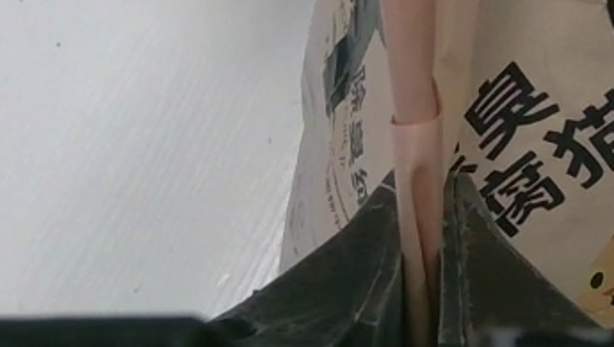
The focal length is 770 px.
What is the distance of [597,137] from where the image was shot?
0.185 m

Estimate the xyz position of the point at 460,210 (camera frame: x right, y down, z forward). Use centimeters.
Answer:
(2.3, 0.6, 11.5)

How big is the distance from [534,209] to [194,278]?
0.229 meters

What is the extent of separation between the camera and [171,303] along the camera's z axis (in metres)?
0.387

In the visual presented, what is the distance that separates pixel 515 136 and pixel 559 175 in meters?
0.020

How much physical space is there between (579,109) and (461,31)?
4.9 centimetres

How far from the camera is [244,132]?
38.9 centimetres

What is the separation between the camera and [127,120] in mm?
399

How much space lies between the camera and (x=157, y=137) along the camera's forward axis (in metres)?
0.396

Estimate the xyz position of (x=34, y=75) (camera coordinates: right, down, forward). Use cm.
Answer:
(-13.1, -4.9, 40.9)

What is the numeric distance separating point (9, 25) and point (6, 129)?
52mm

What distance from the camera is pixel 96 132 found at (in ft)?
1.317

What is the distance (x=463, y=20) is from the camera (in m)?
0.148

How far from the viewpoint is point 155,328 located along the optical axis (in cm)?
3.6

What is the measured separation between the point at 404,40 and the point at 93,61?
308 millimetres

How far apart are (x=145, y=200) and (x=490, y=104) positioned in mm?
255

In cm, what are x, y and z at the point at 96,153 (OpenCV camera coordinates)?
(-9.8, -1.1, 40.0)

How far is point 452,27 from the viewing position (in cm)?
14.5
